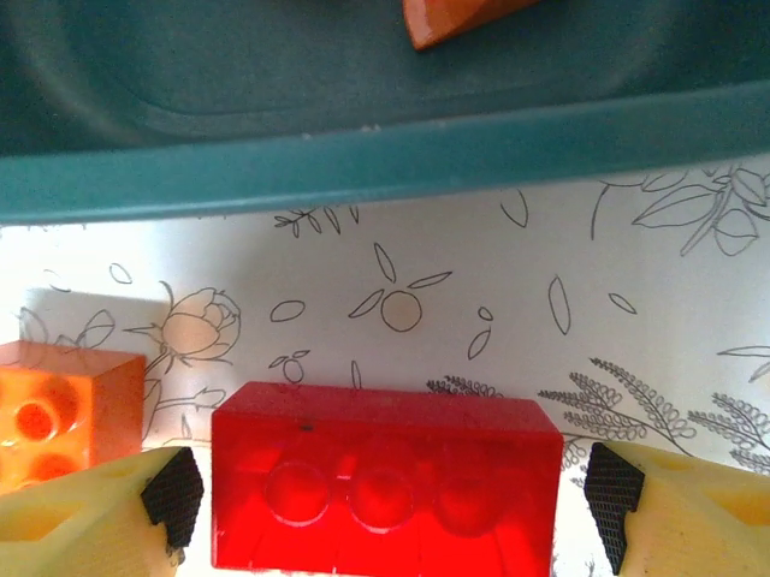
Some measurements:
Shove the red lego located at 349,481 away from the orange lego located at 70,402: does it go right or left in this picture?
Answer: right
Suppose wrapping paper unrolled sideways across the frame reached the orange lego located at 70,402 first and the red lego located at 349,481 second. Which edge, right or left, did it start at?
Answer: left
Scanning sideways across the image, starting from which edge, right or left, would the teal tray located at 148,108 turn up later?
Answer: right
